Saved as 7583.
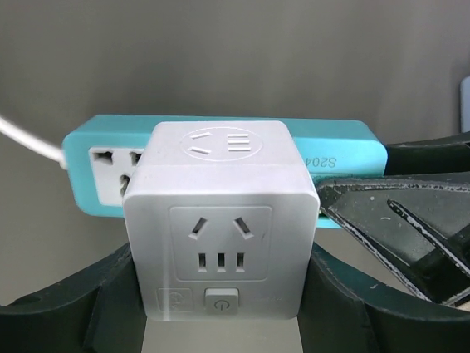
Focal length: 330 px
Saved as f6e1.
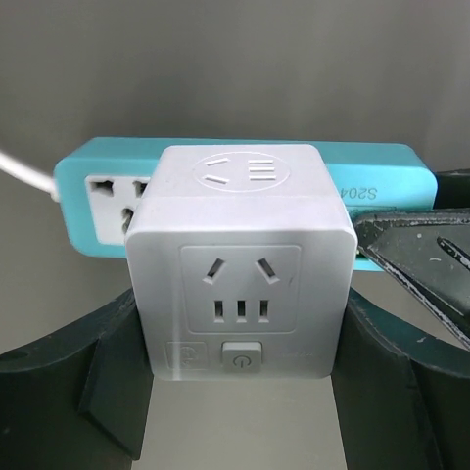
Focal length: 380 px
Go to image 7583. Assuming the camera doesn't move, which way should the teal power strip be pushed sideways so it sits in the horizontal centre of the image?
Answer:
left
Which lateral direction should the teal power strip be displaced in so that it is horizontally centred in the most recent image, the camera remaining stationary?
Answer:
left
